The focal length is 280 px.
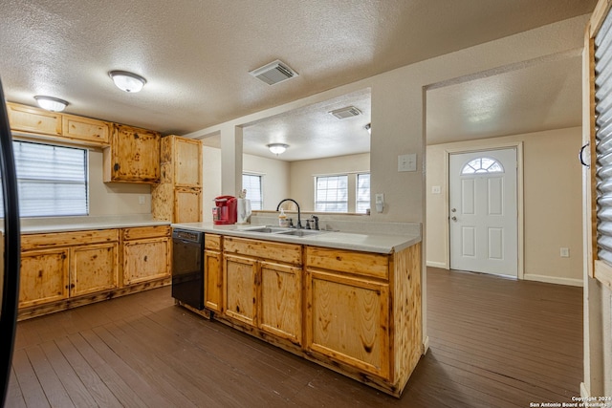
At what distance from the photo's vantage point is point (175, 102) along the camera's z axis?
3037mm

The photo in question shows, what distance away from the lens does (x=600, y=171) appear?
1370mm

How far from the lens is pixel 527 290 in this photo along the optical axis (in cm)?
355

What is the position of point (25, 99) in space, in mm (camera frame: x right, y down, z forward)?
(-2951, -1096, 2898)

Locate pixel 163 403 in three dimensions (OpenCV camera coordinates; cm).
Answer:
(-82, 116, 159)

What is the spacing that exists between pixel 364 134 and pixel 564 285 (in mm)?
3528

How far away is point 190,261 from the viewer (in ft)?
9.28

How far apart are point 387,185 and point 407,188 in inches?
6.4

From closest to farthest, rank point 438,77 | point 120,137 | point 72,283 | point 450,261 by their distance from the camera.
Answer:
point 438,77, point 72,283, point 120,137, point 450,261

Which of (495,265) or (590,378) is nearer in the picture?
(590,378)

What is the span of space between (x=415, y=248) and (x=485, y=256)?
10.7ft

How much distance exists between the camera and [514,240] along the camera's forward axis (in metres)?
4.21

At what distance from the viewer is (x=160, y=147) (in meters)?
4.16

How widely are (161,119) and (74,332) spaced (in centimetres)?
256

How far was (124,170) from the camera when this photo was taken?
3.76 metres

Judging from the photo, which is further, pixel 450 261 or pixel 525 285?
pixel 450 261

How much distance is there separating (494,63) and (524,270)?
3597 millimetres

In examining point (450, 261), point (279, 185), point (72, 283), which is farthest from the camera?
point (279, 185)

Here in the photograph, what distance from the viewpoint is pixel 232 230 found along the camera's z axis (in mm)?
2490

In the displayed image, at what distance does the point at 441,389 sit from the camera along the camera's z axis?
1723mm

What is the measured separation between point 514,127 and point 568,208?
135 cm

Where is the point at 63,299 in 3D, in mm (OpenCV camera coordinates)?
(-2609, 1029, 2967)

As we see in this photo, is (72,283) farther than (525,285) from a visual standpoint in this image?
No
